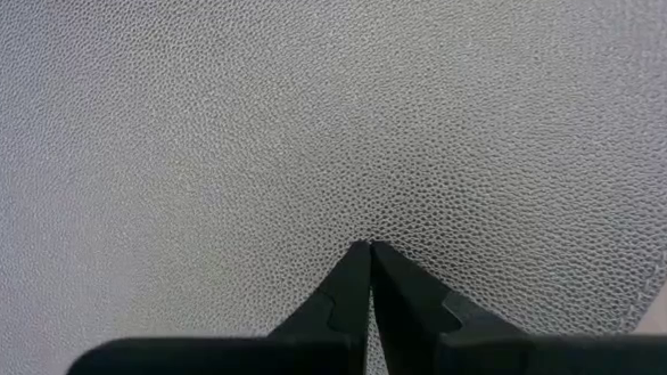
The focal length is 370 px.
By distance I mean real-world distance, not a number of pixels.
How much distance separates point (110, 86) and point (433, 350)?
0.410ft

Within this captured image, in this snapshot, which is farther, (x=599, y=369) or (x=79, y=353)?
(x=79, y=353)

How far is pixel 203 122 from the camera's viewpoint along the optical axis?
116 mm

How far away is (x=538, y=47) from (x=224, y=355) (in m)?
0.104

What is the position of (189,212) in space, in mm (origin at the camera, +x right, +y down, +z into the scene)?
(-46, 8, 118)

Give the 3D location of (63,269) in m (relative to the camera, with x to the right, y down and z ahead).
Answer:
(-0.096, 0.029, 0.129)

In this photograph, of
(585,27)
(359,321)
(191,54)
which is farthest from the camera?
(191,54)

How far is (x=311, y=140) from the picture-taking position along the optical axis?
0.360ft

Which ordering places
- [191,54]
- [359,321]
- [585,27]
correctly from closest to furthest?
[359,321], [585,27], [191,54]

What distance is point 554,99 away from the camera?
0.318ft

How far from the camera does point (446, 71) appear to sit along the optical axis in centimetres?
10.2

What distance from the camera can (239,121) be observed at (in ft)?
0.373

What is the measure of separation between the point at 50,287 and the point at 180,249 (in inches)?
2.17

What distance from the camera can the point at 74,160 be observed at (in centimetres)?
12.5

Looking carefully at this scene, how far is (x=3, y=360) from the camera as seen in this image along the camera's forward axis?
136 millimetres

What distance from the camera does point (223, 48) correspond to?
4.48 inches

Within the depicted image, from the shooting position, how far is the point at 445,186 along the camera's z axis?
4.08 inches

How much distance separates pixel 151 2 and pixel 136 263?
0.085 metres

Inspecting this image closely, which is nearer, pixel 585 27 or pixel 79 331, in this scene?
pixel 585 27

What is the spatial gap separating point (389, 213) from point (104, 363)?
83 mm

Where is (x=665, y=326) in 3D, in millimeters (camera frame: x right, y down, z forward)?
(86, 36, 95)
